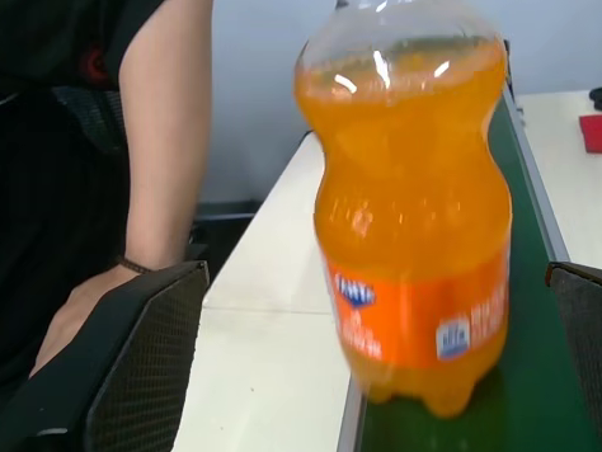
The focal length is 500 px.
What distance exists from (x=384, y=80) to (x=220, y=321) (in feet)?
0.90

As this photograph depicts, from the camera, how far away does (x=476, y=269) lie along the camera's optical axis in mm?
149

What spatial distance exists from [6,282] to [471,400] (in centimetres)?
54.1

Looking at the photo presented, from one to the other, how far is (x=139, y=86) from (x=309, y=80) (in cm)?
37.2

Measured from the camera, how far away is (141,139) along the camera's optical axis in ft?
1.59

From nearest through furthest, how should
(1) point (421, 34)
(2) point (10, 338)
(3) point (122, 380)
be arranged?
1. (3) point (122, 380)
2. (1) point (421, 34)
3. (2) point (10, 338)

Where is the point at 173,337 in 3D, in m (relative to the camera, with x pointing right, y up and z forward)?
(-0.021, -0.018, 0.084)

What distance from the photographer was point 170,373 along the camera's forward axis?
0.08 meters

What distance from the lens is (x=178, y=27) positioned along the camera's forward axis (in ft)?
1.51

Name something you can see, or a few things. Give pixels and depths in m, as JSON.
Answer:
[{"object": "bottle", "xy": [414, 220], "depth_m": 0.144}]

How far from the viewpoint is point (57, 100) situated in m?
0.65

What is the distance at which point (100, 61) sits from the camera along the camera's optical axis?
1.612ft

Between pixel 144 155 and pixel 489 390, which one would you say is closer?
pixel 489 390

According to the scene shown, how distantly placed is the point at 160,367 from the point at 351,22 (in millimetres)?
105

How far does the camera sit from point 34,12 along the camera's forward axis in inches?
18.02

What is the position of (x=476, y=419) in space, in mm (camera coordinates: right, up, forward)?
(59, -66, 165)

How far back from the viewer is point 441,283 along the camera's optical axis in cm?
14.8

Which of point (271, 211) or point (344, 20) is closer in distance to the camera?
point (344, 20)
